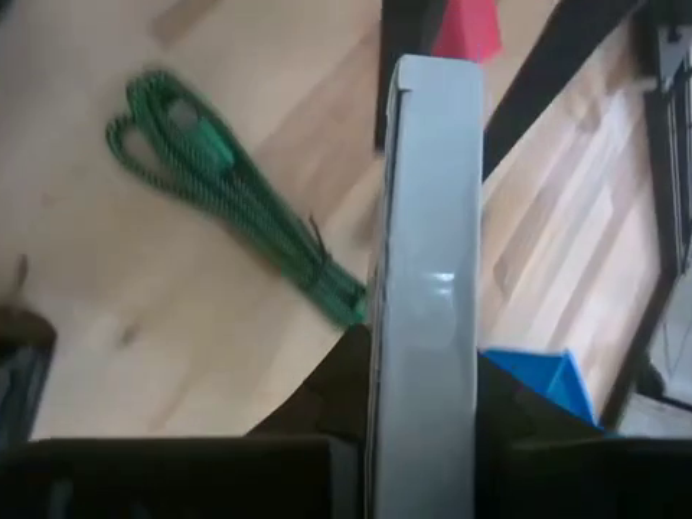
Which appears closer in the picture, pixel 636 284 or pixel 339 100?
pixel 339 100

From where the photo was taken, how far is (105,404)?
0.508 feet

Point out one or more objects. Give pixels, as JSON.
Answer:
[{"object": "green cord", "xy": [242, 202]}]

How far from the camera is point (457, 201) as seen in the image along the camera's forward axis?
75mm

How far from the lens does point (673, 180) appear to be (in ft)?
1.71

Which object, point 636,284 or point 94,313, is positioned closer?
point 94,313

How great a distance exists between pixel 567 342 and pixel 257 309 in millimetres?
352

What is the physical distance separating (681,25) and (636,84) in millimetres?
56

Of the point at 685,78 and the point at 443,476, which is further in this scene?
the point at 685,78

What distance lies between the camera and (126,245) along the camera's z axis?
0.15 metres

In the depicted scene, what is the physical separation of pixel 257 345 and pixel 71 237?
8.2 cm

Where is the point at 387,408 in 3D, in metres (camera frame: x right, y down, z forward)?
(0.006, 0.021, 0.065)

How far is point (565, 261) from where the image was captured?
39.9 cm

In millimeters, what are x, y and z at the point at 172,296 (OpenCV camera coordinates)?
(-61, 13, 164)

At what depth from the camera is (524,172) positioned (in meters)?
0.32

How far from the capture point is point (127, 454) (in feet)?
0.11

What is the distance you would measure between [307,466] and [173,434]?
16.1cm

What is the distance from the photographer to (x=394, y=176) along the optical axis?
76mm
